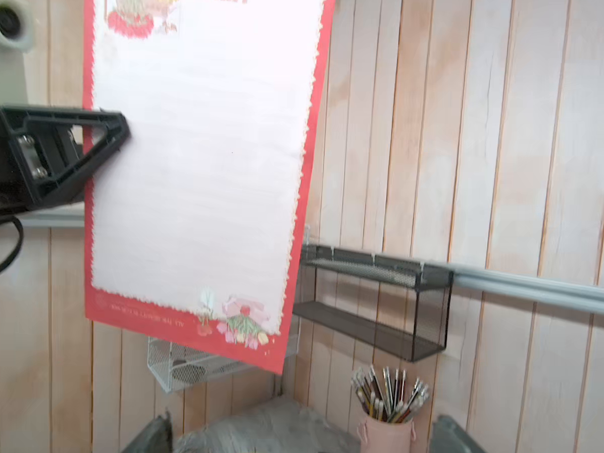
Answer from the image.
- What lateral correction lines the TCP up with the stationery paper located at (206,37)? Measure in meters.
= left 0.065
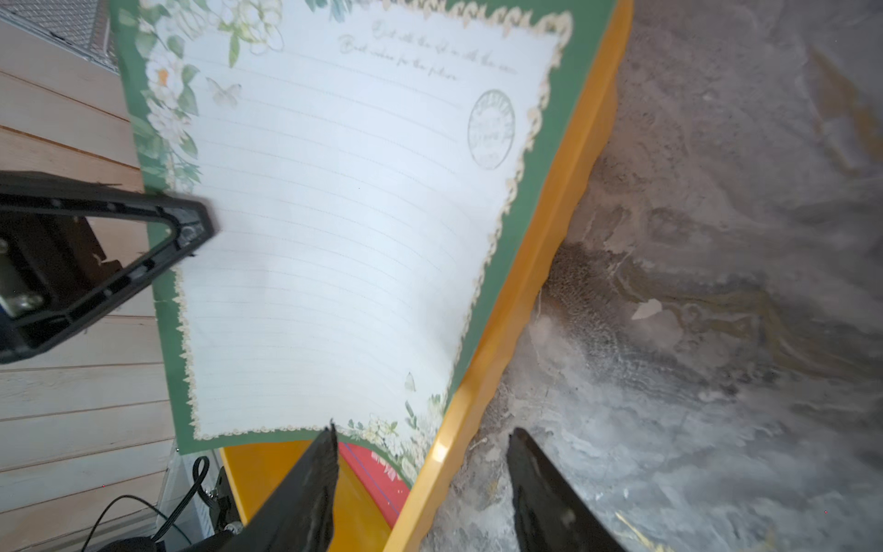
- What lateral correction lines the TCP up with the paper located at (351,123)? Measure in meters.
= left 0.030
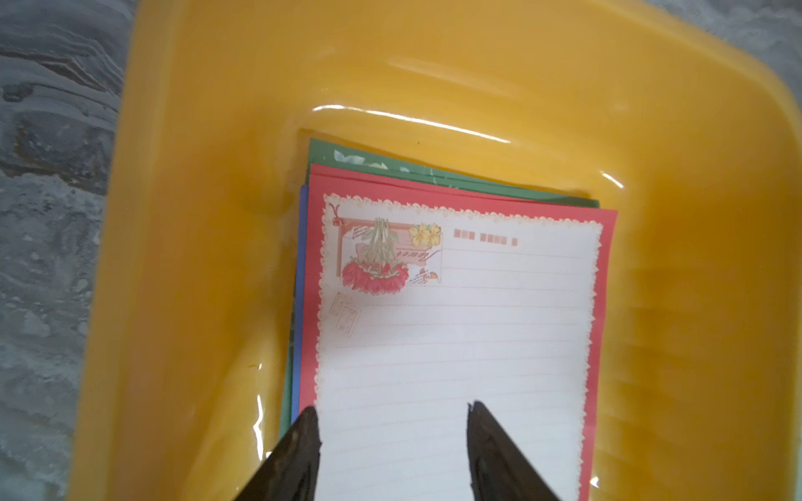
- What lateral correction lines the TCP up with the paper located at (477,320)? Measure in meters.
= right 0.044
